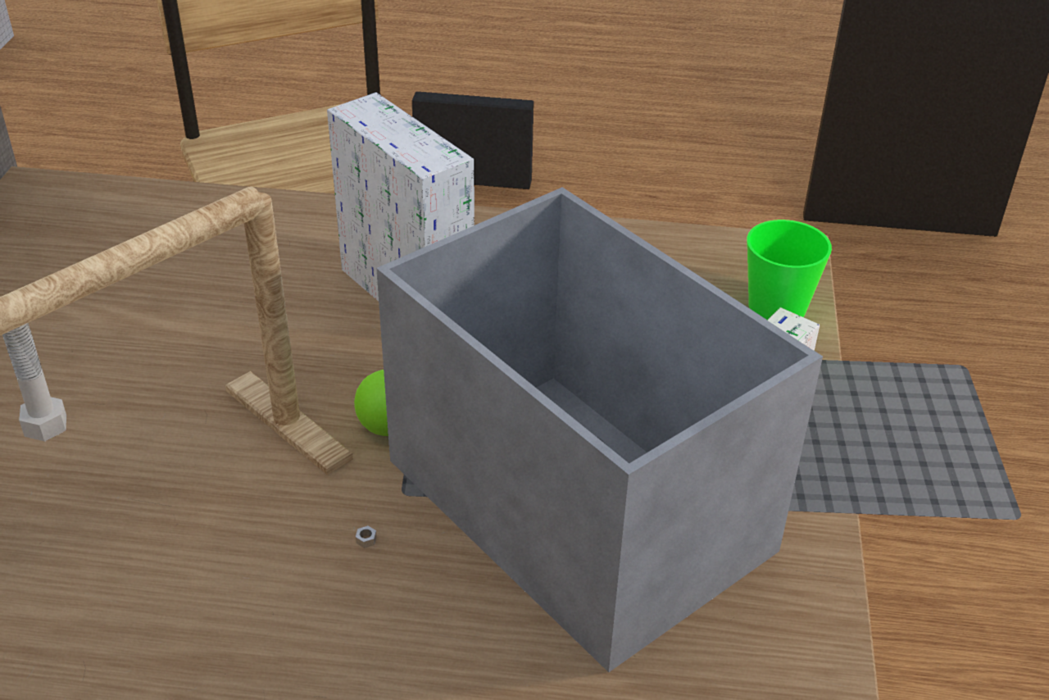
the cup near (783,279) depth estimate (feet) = 4.2
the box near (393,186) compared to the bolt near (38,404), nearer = bolt
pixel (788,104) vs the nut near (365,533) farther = pixel (788,104)
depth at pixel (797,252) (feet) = 4.4
